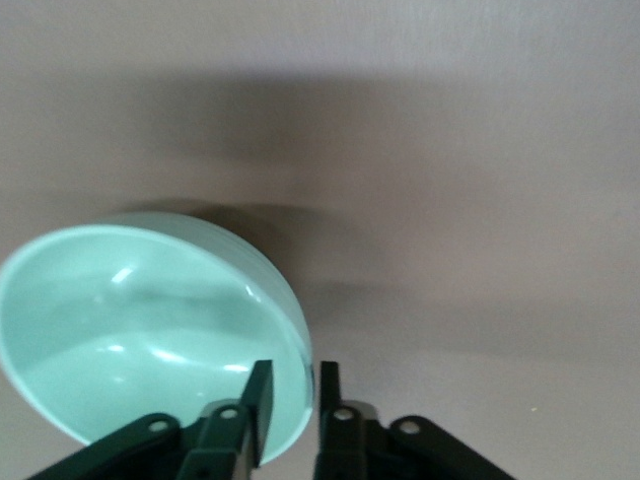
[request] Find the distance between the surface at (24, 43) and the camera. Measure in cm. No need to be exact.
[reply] around 16 centimetres
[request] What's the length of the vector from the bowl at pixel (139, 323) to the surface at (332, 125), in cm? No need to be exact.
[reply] around 14 centimetres
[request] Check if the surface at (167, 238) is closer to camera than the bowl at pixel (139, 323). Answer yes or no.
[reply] yes
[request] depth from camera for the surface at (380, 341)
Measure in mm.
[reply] around 212 millimetres
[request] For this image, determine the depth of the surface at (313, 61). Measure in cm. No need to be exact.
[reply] around 15 centimetres
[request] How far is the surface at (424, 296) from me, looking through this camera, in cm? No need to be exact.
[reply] around 20 centimetres
